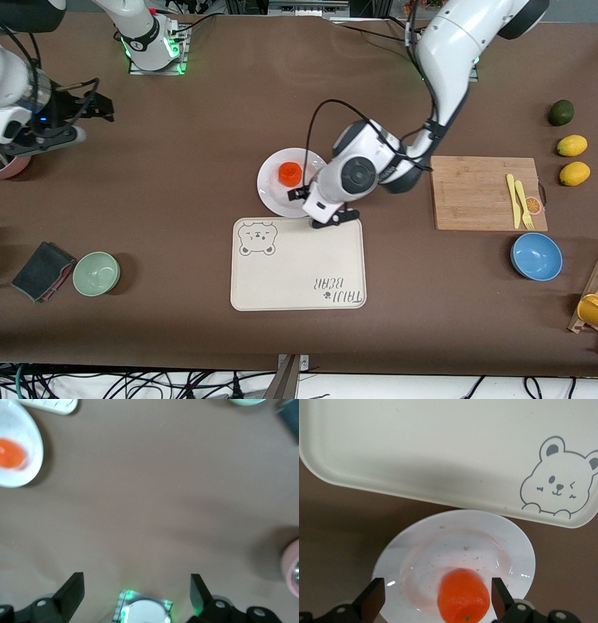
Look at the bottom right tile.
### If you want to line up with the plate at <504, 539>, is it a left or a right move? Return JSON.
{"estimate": "right"}

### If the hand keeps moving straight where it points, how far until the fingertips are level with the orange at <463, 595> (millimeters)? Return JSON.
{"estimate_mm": 52}

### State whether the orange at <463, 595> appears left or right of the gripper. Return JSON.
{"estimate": "right"}

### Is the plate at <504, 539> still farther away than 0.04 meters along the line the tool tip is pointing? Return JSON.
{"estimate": true}

